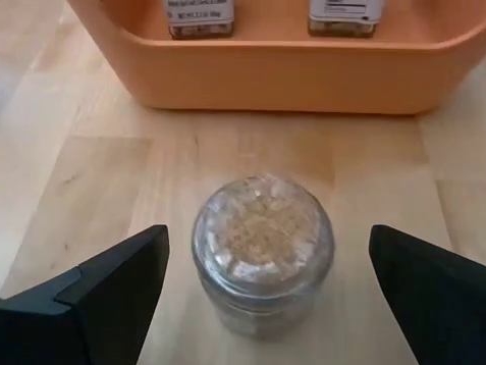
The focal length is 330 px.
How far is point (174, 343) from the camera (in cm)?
12.2
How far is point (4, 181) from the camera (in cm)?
16.4
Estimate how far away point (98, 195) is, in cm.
15.7
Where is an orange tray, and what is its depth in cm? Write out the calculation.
Position in the image: (273, 69)
Edge pixels: (106, 57), (482, 57)
Size in pixels = 482 - 106 = 376 px
Physical size ≈ 16.3 cm
Depth = focal length * physical size / size in pixels = 330 * 16.3 / 376 = 14.3 cm
